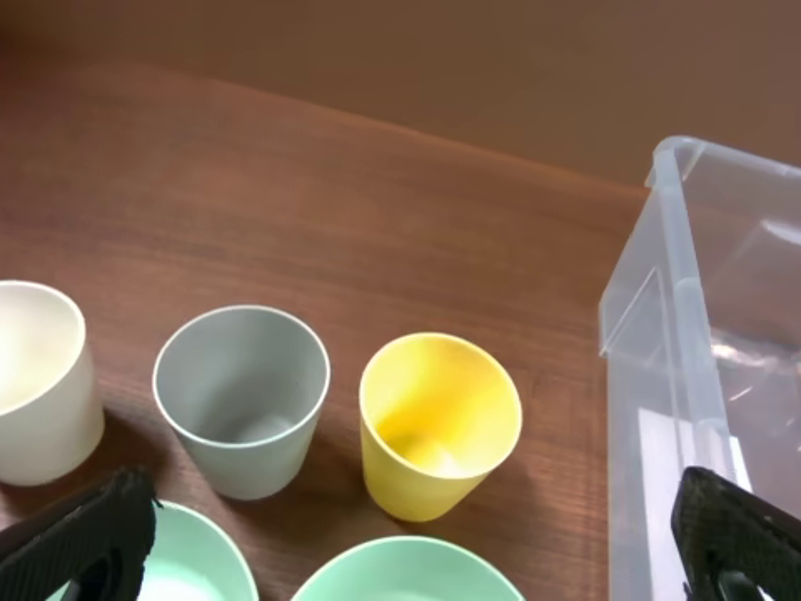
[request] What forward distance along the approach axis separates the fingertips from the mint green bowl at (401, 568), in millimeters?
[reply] 101
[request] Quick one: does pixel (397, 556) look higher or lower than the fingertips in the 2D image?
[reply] lower
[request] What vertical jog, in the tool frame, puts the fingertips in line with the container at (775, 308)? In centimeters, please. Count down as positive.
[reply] +11.5
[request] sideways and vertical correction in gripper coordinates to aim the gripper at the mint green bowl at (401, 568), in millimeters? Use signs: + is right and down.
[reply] -8, +151
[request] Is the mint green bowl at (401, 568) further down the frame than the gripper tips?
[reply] yes
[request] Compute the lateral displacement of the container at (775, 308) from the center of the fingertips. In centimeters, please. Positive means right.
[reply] +27.6
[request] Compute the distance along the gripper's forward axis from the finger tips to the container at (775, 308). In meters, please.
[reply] 0.302
